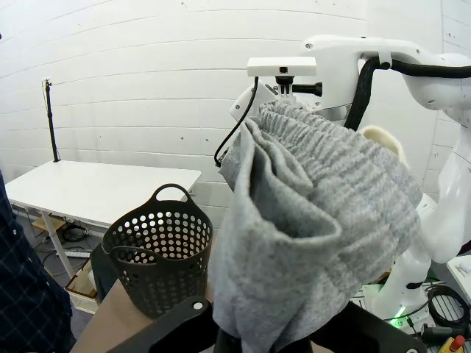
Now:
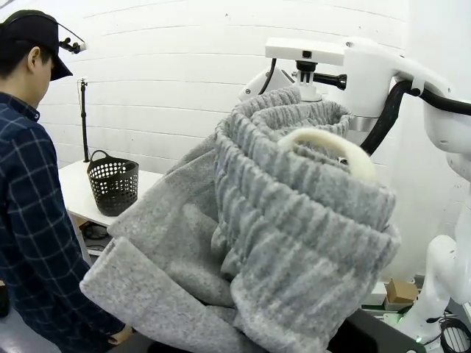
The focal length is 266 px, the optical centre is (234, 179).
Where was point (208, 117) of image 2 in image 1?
[171, 105]
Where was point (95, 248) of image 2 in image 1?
[74, 249]
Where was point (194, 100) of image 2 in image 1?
[156, 90]
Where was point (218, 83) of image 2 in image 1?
[178, 71]
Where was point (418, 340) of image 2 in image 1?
[402, 309]
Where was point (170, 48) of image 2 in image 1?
[130, 42]
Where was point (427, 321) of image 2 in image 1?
[407, 286]
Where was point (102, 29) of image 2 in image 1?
[65, 31]
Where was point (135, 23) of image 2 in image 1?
[95, 21]
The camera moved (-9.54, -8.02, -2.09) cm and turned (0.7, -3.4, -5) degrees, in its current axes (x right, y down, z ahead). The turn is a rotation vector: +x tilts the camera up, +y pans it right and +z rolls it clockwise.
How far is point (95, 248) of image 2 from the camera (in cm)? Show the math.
Match in image 1: (74, 249)
Lens distortion: too large to triangulate
Depth by eye ≈ 193.6 cm
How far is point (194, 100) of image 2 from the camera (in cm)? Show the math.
Match in image 1: (156, 90)
Lens distortion: too large to triangulate
Depth by eye ≈ 164.5 cm
